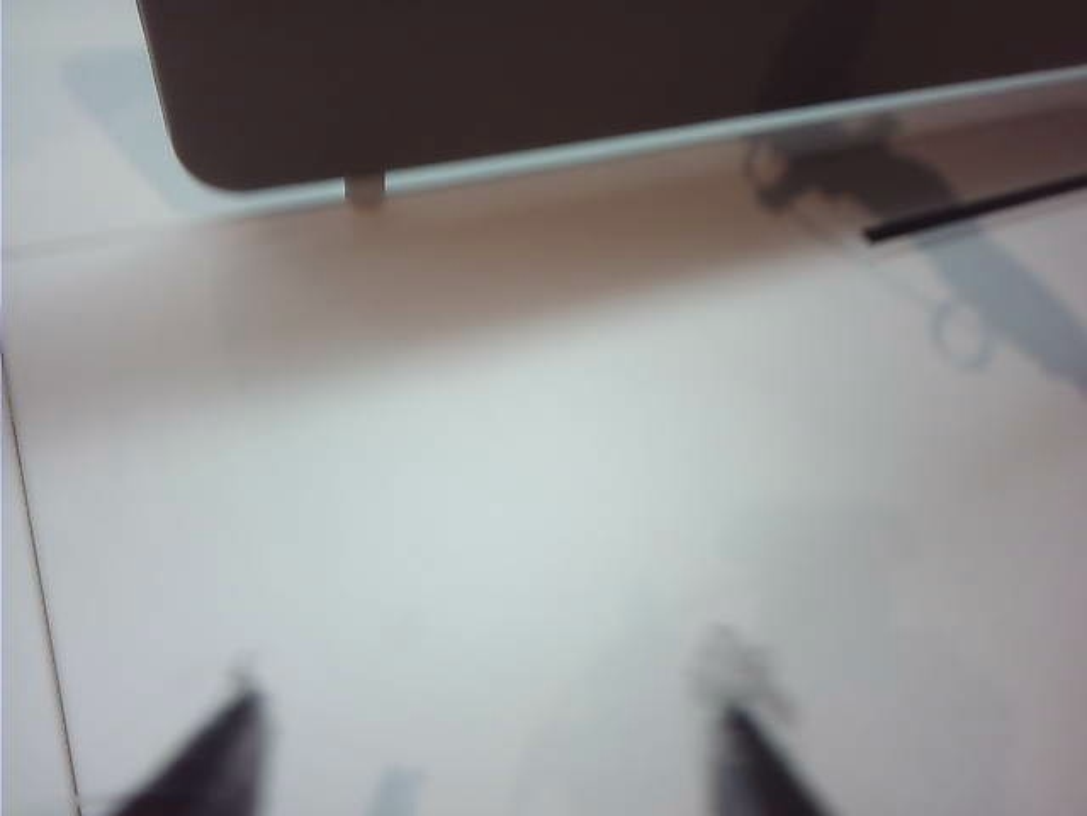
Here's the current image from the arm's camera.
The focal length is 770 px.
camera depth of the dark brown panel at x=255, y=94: 0.378 m
